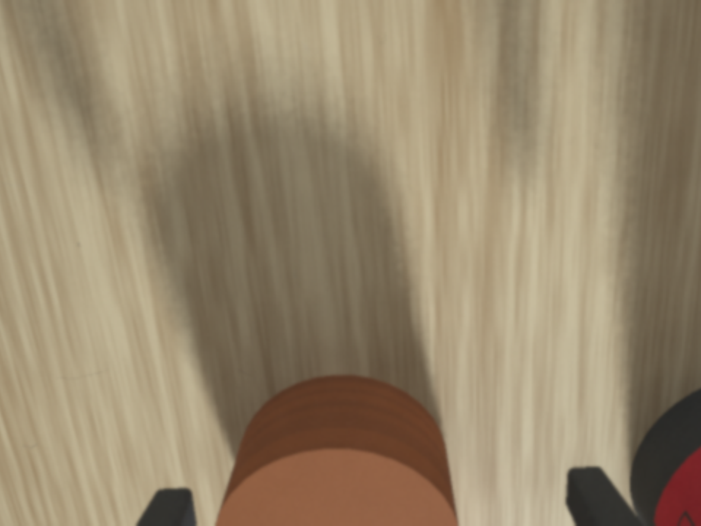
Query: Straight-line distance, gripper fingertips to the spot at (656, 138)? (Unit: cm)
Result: 8.7cm away.
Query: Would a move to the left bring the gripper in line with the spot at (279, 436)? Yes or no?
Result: Yes
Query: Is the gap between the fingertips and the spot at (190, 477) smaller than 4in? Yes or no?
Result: Yes
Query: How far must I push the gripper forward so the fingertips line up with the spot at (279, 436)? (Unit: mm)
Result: Close to 8mm.
